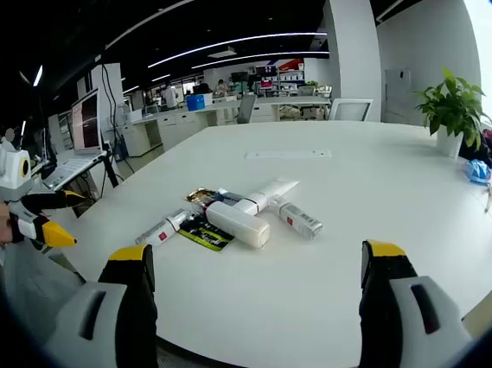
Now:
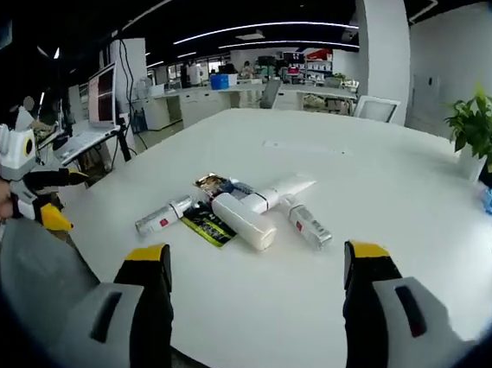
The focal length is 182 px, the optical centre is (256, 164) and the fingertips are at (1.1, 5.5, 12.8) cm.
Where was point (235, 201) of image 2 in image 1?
[228, 207]
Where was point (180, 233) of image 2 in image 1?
[179, 244]
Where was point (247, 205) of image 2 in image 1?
[239, 208]
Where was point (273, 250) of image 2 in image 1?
[269, 246]
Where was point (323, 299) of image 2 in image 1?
[320, 285]
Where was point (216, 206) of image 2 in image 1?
[210, 214]
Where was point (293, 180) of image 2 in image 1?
[278, 182]
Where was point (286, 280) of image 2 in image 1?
[285, 270]
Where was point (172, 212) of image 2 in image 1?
[169, 225]
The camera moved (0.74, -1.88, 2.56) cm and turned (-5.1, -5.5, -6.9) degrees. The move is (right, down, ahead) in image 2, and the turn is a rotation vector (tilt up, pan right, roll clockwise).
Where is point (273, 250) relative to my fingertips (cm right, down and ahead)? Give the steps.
In image 1: (269, 246)
Lens distortion: small
With the camera's turn undone = (269, 246) rotated by (5.1, 5.5, 6.9) degrees = (277, 230)
Shift in y = 230 - 250 = -20 px
Pixels from centre = 230 - 164 = 66 px
Depth = (focal length * move down - pixels from centre * move ahead) / shift = (182 * (-1.88) - 66 * 2.56) / (-20) = (-342.16 - 168.96) / (-20) = -511.12 / (-20) = 25.6 cm
Right of the camera ≈ 2.6 cm
Down from the camera ≈ 13.0 cm
From the fingertips = (right, down, depth) - fingertips = (2.6, 13.0, 25.6) - (1.1, 5.5, 12.8) = (1.5, 7.5, 12.8) cm
If I closed now, would that point be between the fingertips? no
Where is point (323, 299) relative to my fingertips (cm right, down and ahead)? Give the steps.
In image 1: (320, 285)
Lens distortion: too large to triangulate
Estimated depth ≈ 17.4 cm
Right of the camera ≈ 8.6 cm
Down from the camera ≈ 17.2 cm
From the fingertips = (right, down, depth) - fingertips = (8.6, 17.2, 17.4) - (1.1, 5.5, 12.8) = (7.5, 11.7, 4.6) cm
If I closed now, would that point be between the fingertips? no
